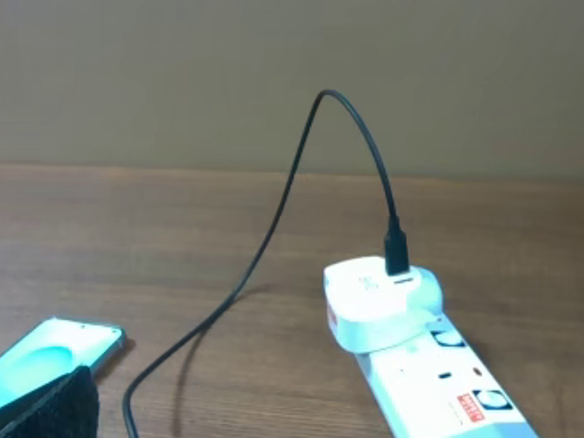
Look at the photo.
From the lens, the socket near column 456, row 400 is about 30.5 cm away.
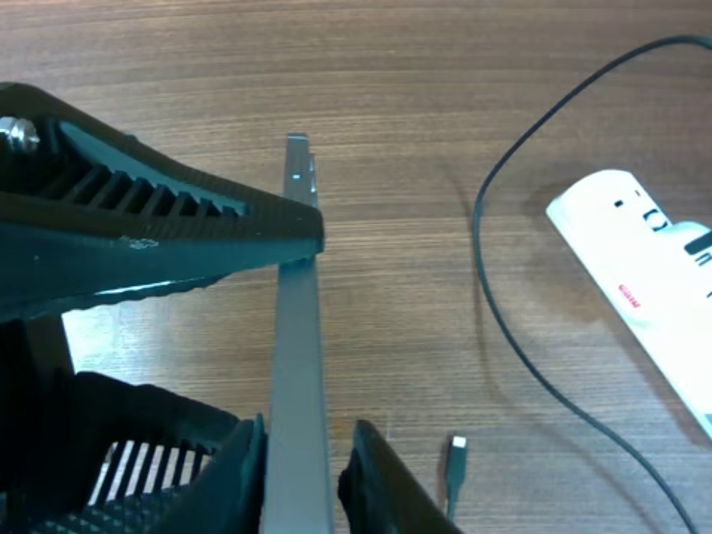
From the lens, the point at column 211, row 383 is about 33.0 cm away.
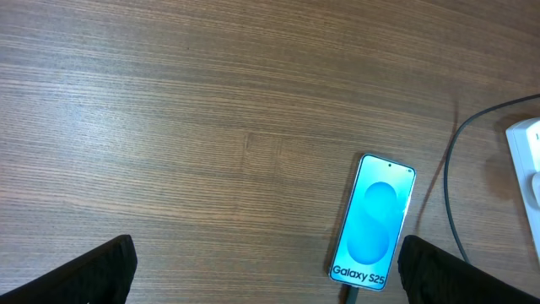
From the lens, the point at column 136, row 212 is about 27.4 cm away.
